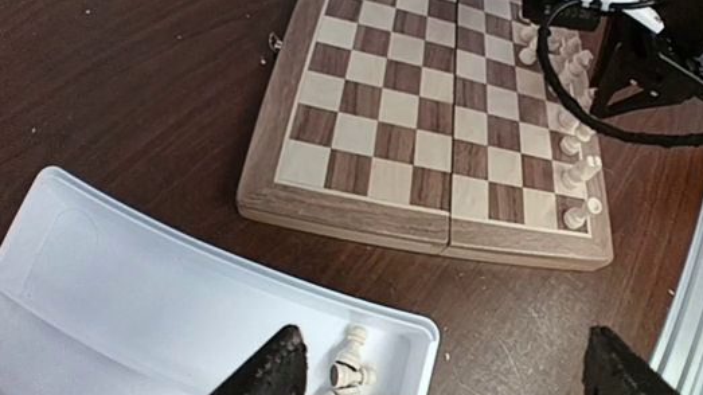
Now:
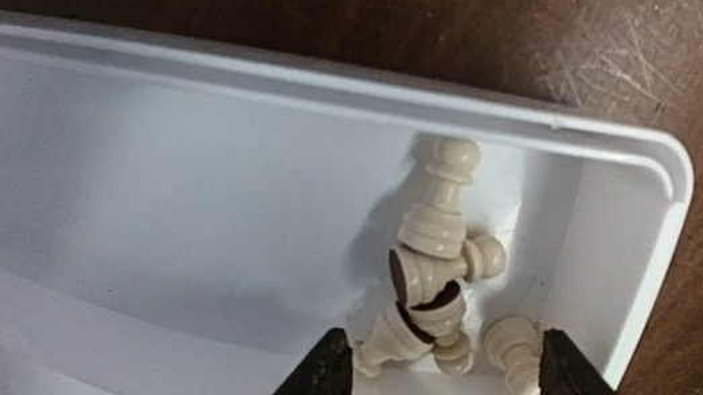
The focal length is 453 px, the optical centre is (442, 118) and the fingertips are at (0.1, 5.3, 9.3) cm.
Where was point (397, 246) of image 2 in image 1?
[335, 362]
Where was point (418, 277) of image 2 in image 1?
[342, 373]
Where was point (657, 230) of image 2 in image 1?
[426, 355]
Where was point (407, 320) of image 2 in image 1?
[336, 394]
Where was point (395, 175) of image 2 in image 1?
[336, 339]
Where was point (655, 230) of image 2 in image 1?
[427, 353]
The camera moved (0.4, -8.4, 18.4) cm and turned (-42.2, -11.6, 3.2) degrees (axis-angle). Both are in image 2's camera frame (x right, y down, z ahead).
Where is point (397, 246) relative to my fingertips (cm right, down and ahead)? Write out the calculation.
Same point in image 1: (335, 362)
Lens distortion: too large to triangulate
Depth by eye: about 10.2 cm
Right of the camera = (x - centre x) * depth / focal length = (397 - 442) * 10.2 / 453 = -1.0 cm
Down from the camera = (y - centre y) * depth / focal length = (246 - 118) * 10.2 / 453 = 2.9 cm
Offset = (right, down, depth) - fingertips = (-1.0, 2.9, 10.2) - (0.1, 5.3, 9.3) = (-1.1, -2.4, 0.9) cm
If I closed now, would that point be between the fingertips? no
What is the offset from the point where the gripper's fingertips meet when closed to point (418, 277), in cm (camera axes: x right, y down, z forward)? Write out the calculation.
Same point in image 1: (342, 373)
Lens distortion: too large to triangulate
Depth by eye: about 10.1 cm
Right of the camera: about -0.6 cm
Down from the camera: about 3.7 cm
Offset = (right, down, depth) - fingertips = (-0.6, 3.7, 10.1) - (0.1, 5.3, 9.3) = (-0.7, -1.6, 0.8) cm
If I closed now, would that point be between the fingertips? maybe
